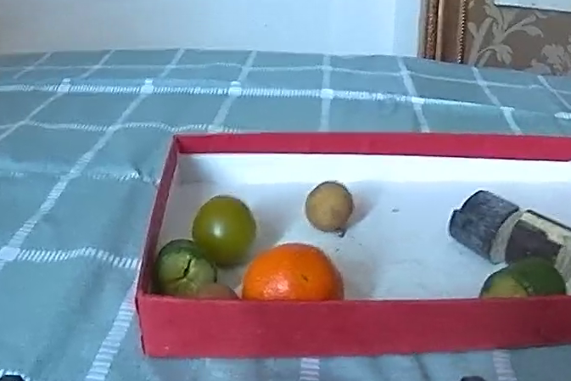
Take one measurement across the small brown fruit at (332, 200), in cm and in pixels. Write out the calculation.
Real size ≈ 3.0 cm
Edge pixels: (318, 230), (341, 183)
Size in pixels = √((341 - 318)² + (230 - 183)²) = 52 px
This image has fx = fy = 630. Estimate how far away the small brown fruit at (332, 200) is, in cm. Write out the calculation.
Distance from the camera = focal length · real size / size in pixels = 630 · 3.0 / 52 = 36.3 cm
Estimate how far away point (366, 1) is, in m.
0.977
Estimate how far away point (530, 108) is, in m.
0.590
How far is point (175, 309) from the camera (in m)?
0.258
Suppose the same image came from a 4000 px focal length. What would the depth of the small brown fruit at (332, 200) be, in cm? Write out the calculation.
Distance from the camera = focal length · real size / size in pixels = 4000 · 3.0 / 52 = 230.8 cm
